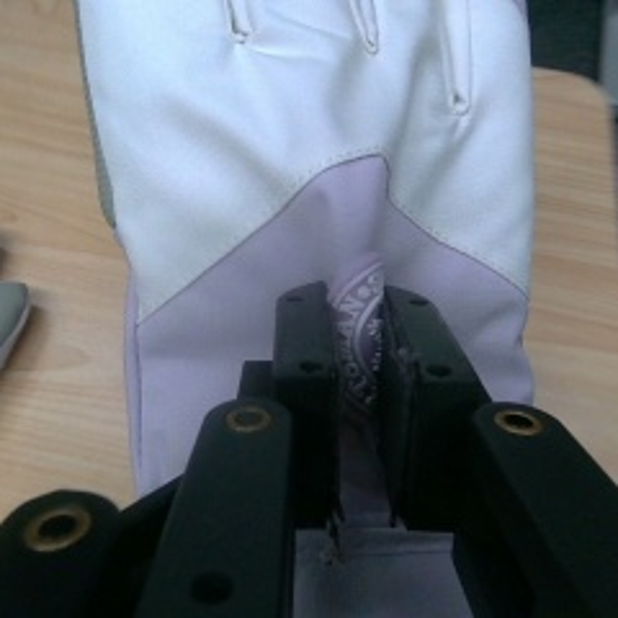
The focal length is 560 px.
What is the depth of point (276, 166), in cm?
9.4
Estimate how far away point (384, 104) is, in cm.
10.1
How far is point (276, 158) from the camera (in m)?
0.094
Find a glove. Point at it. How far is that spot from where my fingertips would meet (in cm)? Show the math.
Where the fingertips would meet: pixel (339, 341), depth ≈ 11.2 cm
Glove: pixel (312, 122), depth ≈ 9.6 cm
Forward = object depth - fingertip depth = 9.6 - 11.2 = -1.6 cm
Right of the fingertips ≈ -0.6 cm
Down from the fingertips ≈ -3.8 cm
Straight-line distance = sqrt(forward^2 + right^2 + down^2) = sqrt((-1.6)^2 + (-0.6)^2 + (-3.8)^2) = 4.2 cm
